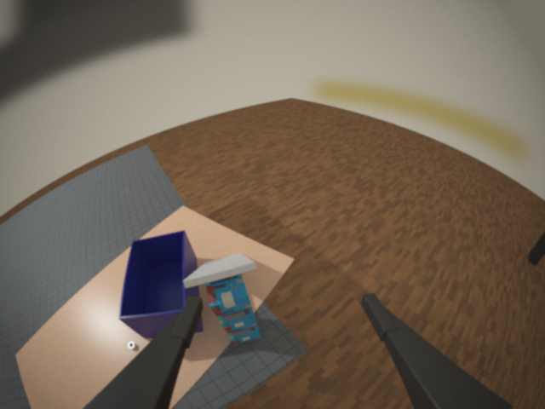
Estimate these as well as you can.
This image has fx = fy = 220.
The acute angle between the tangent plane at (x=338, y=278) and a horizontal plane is 0°.
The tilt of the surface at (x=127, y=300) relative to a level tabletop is 90°.
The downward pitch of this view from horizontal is 38°.
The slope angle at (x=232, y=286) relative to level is 0°.
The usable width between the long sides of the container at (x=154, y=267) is 105 millimeters.
